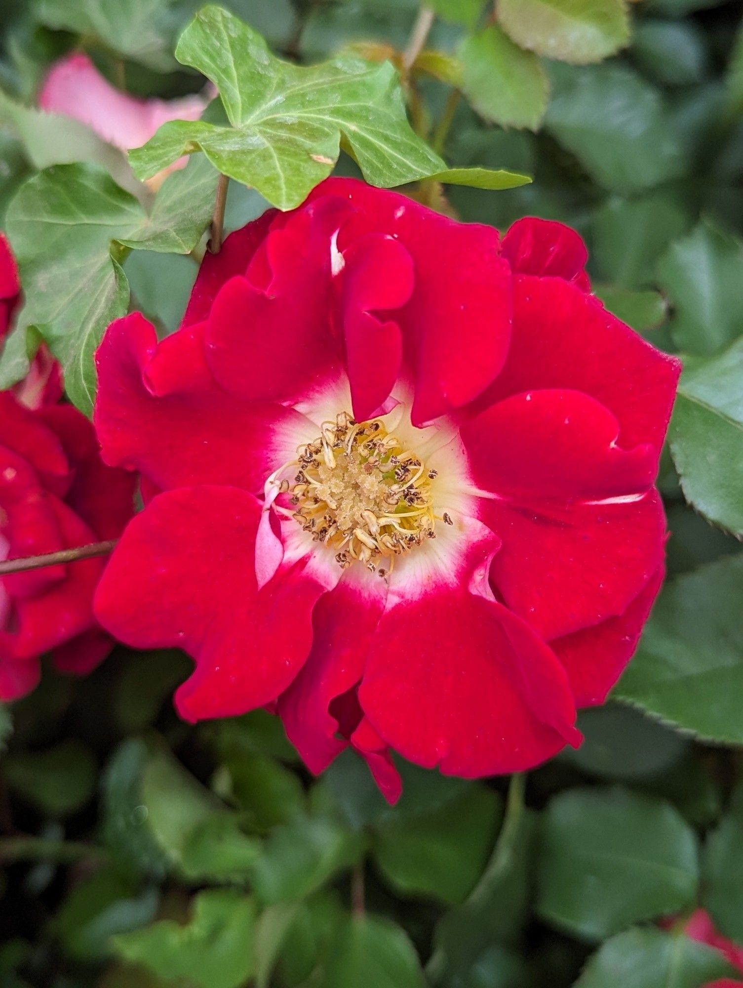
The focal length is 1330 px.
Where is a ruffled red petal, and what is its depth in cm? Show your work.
Position in the image: (210, 599)
Edge pixels: (144, 509), (277, 694)
Span in pixels = √((277 − 144)² + (694 − 509)²) = 228 px
True span ≈ 2.8 cm
Depth = focal length × true span ÷ span in pixels = 1330 × 2.8 ÷ 228 = 16.3 cm
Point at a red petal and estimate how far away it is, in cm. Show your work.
Position in the image: (441, 293)
Edge pixels: (354, 179), (482, 388)
Span in pixels = √((482 − 354)² + (388 − 179)²) = 245 px
True span ≈ 2.9 cm
Depth = focal length × true span ÷ span in pixels = 1330 × 2.9 ÷ 245 = 15.7 cm
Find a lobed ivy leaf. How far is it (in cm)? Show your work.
Position in the image: (295, 118)
Edge pixels: (177, 56), (524, 178)
Span in pixels = √((524 − 177)² + (178 − 56)²) = 368 px
True span ≈ 4.6 cm
Depth = focal length × true span ÷ span in pixels = 1330 × 4.6 ÷ 368 = 16.6 cm
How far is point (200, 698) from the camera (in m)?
0.164
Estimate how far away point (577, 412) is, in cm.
15.2
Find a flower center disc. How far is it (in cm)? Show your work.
Position in the image: (363, 493)
Edge pixels: (321, 426), (404, 550)
Span in pixels = √((404 − 321)² + (550 − 426)²) = 149 px
True span ≈ 2.1 cm
Depth = focal length × true span ÷ span in pixels = 1330 × 2.1 ÷ 149 = 18.7 cm
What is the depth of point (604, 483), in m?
0.155
